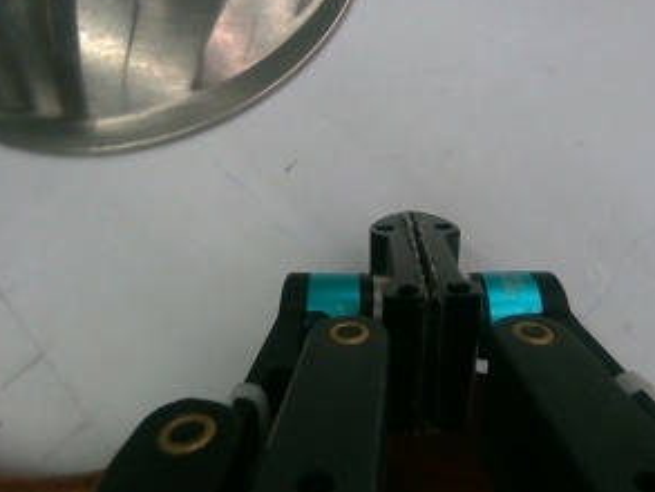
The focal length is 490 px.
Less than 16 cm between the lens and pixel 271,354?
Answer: Yes
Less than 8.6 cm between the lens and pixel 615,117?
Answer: No
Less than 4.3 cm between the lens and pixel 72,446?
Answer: No
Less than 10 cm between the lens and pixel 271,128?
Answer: No
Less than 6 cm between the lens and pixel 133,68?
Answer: No
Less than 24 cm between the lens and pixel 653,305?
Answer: Yes
